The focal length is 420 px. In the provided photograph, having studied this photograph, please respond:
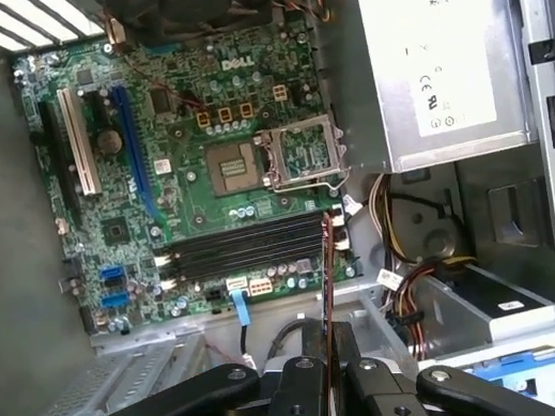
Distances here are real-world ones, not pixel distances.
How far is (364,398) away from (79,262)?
1.094 ft

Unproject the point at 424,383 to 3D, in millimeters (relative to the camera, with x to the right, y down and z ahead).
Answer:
(37, 44, 103)

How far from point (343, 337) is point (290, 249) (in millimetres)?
217

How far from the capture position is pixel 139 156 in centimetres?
35.7

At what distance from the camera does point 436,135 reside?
0.727 feet

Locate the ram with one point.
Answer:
(327, 280)

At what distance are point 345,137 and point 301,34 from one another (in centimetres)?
9.6

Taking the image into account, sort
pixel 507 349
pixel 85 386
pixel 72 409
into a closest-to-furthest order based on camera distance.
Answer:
1. pixel 507 349
2. pixel 72 409
3. pixel 85 386

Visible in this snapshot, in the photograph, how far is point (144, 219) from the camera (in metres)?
0.369

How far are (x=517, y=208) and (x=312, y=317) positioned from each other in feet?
0.710

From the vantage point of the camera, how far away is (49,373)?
315mm

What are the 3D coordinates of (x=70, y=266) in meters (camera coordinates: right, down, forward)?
(-0.177, 0.050, 0.366)

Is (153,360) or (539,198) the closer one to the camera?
(539,198)

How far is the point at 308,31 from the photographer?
358mm

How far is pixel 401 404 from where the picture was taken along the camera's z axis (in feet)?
0.297

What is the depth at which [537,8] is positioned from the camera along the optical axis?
0.207 meters

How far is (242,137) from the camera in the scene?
0.362 m

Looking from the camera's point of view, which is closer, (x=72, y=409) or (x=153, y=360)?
(x=72, y=409)
